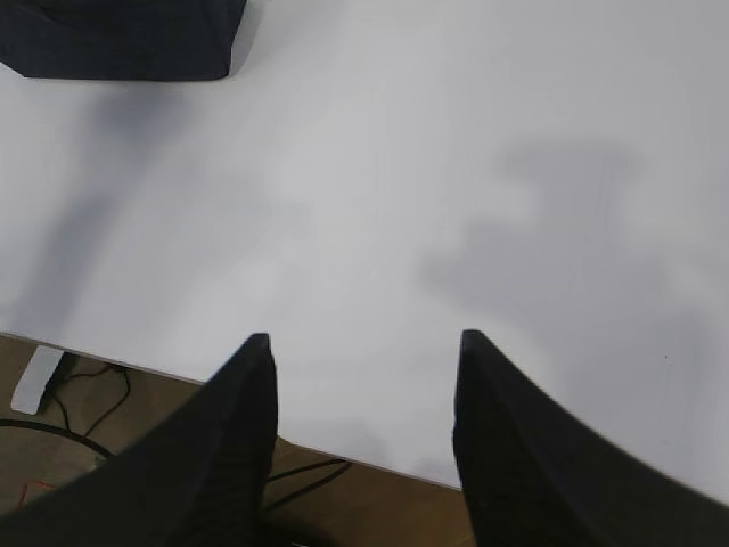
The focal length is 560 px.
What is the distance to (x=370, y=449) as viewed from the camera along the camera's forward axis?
1.250 ft

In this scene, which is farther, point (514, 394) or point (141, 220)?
point (141, 220)

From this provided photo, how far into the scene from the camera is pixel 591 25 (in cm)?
53.4

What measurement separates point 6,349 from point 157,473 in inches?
52.78

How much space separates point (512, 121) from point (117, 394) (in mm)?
972

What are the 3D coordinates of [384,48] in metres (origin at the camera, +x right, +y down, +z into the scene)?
(0.016, -0.199, 0.545)

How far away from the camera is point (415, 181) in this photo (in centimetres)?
47.3

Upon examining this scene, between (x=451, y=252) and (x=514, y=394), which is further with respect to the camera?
(x=451, y=252)

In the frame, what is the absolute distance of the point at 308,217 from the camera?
0.467 metres

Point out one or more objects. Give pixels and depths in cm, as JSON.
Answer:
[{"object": "bag", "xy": [125, 39], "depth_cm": 49.3}]

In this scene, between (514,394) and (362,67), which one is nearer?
(514,394)

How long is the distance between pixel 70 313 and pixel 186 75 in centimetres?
24.1

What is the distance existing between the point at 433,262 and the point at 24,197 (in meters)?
0.364

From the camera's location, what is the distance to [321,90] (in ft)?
1.731

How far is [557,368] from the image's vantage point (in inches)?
15.45

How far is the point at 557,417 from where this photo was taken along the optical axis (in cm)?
8.5

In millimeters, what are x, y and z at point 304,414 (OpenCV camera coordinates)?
(-44, 114, 396)

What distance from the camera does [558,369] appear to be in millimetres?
392
